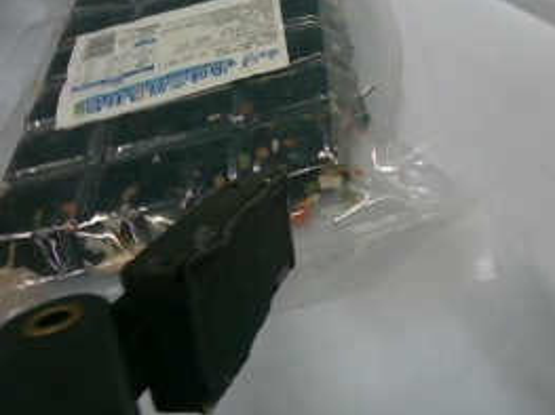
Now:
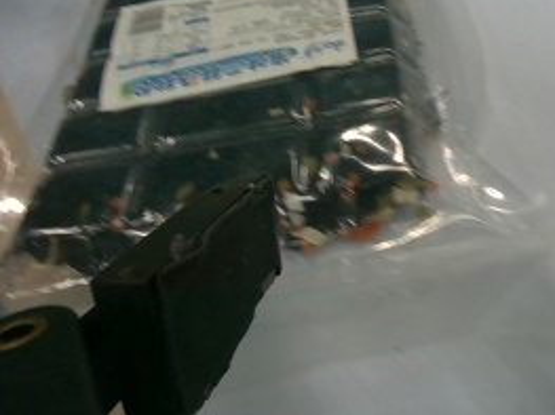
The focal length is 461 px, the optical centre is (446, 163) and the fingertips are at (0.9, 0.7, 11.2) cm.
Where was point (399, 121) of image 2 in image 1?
[326, 115]
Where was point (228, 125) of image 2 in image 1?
[171, 132]
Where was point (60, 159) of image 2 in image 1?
[17, 173]
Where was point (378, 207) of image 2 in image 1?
[306, 194]
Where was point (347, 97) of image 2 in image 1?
[279, 99]
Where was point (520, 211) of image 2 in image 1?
[437, 188]
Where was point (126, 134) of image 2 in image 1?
[79, 147]
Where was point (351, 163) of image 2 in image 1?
[281, 156]
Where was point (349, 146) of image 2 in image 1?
[279, 142]
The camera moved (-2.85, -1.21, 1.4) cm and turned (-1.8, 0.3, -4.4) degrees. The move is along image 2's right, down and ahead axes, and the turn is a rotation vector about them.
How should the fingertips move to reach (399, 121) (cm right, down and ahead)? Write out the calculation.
In image 1: (326, 115)
Lens distortion: small
Without the rotation = (326, 115) rotated by (1.8, -0.3, 4.4) degrees = (328, 91)
Disparity in x = 328 - 399 = -71 px
Pixels from centre = 328 - 446 = -118 px
Depth = (focal length × move right - pixels from centre × move ahead) / disparity = (461 × (-2.85) - (-118) × 1.4) / (-71) = (-1313.85 - (-165.2)) / (-71) = -1148.65 / (-71) = 16.2 cm
Right of the camera = (x - centre x) × depth / focal length = (399 - 446) × 16.2 / 461 = -1.7 cm
Down from the camera = (y - centre y) × depth / focal length = (121 - 163) × 16.2 / 461 = -1.5 cm
From the fingertips = (right, down, depth) - fingertips = (-1.7, -1.5, 16.2) - (0.9, 0.7, 11.2) = (-2.6, -2.2, 5.0) cm
Is that point where the fingertips would close? no
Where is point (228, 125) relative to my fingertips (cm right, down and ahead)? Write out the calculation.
In image 1: (171, 132)
Lens distortion: small
Without the rotation = (171, 132) rotated by (1.8, -0.3, 4.4) degrees = (171, 96)
Disparity in x = 171 - 228 = -57 px
Pixels from centre = 171 - 446 = -275 px
Depth = (focal length × move right - pixels from centre × move ahead) / disparity = (461 × (-2.85) - (-275) × 1.4) / (-57) = (-1313.85 - (-385)) / (-57) = -928.85 / (-57) = 16.3 cm
Right of the camera = (x - centre x) × depth / focal length = (228 - 446) × 16.3 / 461 = -7.7 cm
Down from the camera = (y - centre y) × depth / focal length = (125 - 163) × 16.3 / 461 = -1.3 cm
From the fingertips = (right, down, depth) - fingertips = (-7.7, -1.3, 16.3) - (0.9, 0.7, 11.2) = (-8.6, -2.0, 5.1) cm
Is that point where the fingertips would close? no
